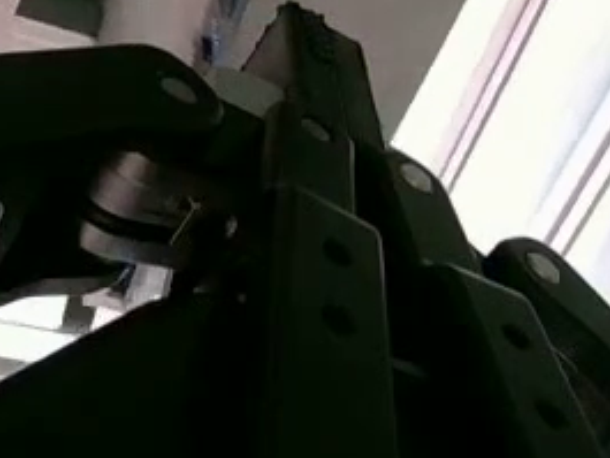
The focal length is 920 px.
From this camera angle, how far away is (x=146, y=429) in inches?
2.98

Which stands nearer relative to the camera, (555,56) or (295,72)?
(295,72)

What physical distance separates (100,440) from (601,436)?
65 mm

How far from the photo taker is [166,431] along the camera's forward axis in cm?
7.7

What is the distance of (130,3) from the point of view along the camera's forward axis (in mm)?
188

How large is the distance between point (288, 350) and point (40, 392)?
0.021 meters

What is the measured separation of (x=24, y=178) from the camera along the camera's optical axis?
0.099m

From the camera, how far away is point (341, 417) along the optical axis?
0.077 m

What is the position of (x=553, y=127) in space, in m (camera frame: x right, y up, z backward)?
(0.060, 0.025, -0.225)

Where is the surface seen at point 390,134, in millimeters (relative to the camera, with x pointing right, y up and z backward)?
(20, 23, -217)

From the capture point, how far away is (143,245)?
0.112 m

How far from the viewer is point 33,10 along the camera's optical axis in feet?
0.583

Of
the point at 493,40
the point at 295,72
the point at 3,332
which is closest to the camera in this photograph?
the point at 295,72

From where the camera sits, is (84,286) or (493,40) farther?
(493,40)

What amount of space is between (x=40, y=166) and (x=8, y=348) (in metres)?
0.171

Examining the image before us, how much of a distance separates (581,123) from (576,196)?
0.023m

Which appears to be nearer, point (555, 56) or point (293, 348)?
point (293, 348)

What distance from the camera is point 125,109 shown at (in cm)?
10.7

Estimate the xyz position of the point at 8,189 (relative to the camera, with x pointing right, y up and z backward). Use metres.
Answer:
(-0.032, 0.004, -0.098)

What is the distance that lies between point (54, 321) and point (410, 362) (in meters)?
0.170

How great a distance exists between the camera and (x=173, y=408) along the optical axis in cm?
7.9

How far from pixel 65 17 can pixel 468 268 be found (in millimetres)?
105

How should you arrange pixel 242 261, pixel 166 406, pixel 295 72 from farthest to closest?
pixel 295 72
pixel 242 261
pixel 166 406
